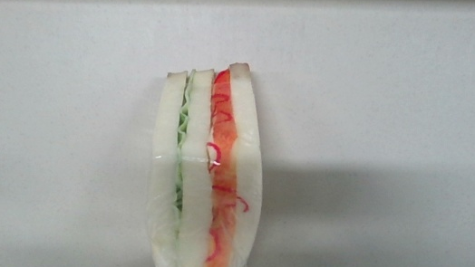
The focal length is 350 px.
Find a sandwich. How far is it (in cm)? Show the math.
Location: (204, 189)
Opposite edges: (148, 200), (260, 200)
Size in the image = 260 − 148 = 112 px
Real size ≈ 4.5 cm
Depth = focal length × real size ÷ size in the image = 350 × 4.5 ÷ 112 = 14.1 cm
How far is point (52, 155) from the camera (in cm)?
21.8
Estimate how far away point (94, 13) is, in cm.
20.3
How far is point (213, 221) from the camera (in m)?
0.135
